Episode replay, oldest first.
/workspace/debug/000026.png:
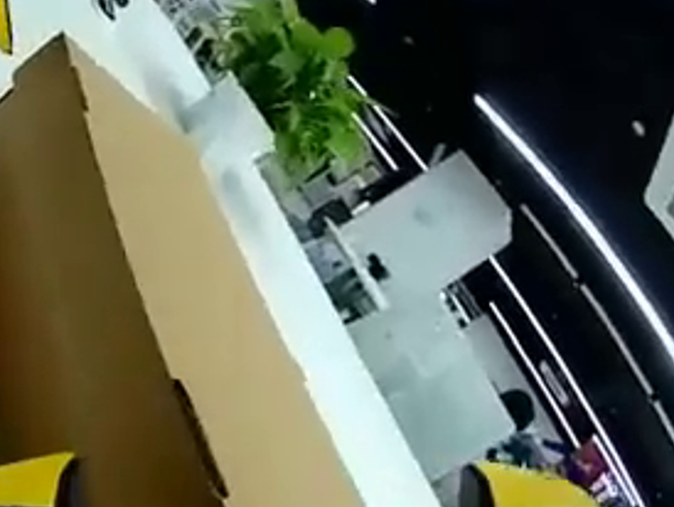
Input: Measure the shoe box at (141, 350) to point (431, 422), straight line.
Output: 115.5 centimeters
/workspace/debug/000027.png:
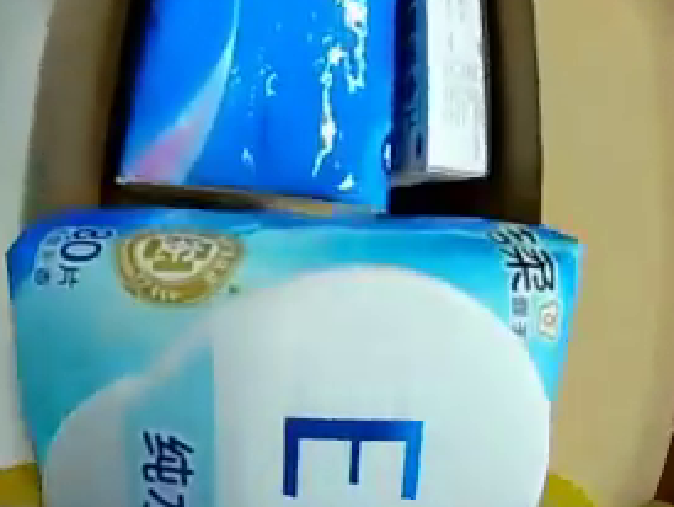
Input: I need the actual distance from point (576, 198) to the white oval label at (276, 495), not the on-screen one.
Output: 15.7 centimeters
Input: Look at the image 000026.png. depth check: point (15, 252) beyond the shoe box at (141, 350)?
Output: yes
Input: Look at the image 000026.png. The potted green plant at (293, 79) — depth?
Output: 82.2 centimeters
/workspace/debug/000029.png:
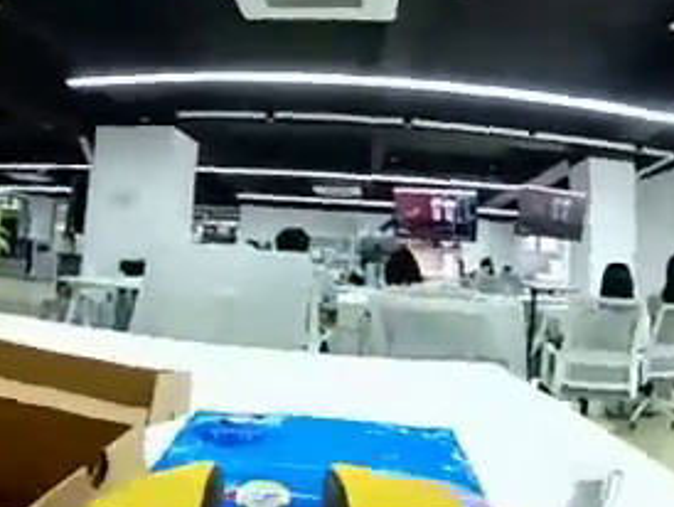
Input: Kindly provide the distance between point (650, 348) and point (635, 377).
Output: 43.2 centimeters
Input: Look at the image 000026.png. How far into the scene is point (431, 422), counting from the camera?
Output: 121.0 centimeters
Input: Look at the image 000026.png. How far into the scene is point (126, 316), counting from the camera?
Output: 16.7 centimeters
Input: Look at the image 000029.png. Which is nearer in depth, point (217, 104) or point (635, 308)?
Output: point (635, 308)
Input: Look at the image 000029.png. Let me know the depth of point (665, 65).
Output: 339.0 centimeters
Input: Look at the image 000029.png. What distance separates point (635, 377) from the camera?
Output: 255.4 centimeters
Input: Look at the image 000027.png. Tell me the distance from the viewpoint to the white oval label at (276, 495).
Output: 6.2 centimeters
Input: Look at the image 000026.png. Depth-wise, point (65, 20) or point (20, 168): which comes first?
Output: point (20, 168)
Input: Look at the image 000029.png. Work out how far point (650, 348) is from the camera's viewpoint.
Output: 284.8 centimeters
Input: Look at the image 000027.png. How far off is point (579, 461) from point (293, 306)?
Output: 18.3 centimeters
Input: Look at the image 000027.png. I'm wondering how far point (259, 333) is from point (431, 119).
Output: 13.9 centimeters
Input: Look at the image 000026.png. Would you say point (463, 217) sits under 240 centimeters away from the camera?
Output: no
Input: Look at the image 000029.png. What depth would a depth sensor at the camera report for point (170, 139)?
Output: 485.4 centimeters
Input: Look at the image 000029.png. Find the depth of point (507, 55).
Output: 362.5 centimeters
